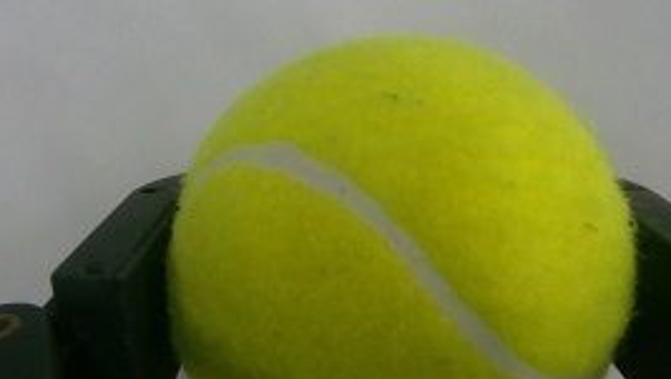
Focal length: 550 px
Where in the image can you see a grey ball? I'd need a view that shows the grey ball, and this one doesn't.
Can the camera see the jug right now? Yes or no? No.
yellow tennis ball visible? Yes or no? Yes.
